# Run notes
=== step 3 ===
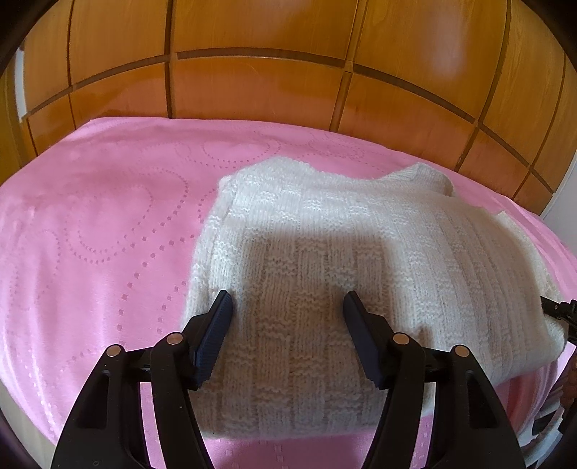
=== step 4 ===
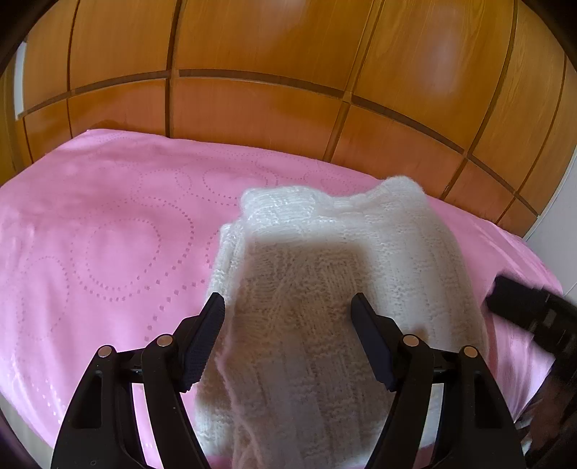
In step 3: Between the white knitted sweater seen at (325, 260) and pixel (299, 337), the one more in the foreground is pixel (299, 337).
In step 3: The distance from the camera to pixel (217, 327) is 0.09 meters.
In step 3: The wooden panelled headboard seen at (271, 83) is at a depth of 0.37 meters.
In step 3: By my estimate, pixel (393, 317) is 0.11 meters from the camera.
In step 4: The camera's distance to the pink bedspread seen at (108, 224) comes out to 0.20 meters.
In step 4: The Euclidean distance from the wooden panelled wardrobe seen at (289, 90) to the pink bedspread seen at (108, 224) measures 0.40 meters.
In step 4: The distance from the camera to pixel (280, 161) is 0.41 meters.
